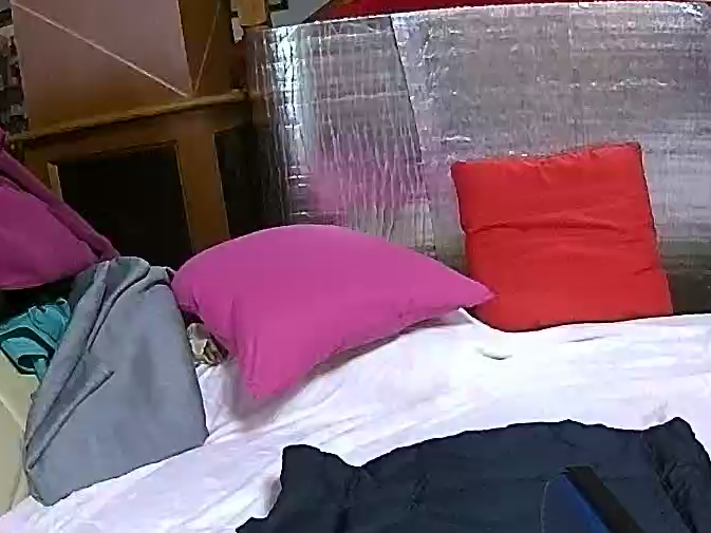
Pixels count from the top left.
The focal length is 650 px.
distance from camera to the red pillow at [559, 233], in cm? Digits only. 112.8
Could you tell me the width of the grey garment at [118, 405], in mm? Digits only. 238
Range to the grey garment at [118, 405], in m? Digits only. 0.870
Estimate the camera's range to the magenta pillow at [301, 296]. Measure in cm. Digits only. 89.7
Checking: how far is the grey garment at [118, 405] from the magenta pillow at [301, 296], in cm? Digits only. 29.6
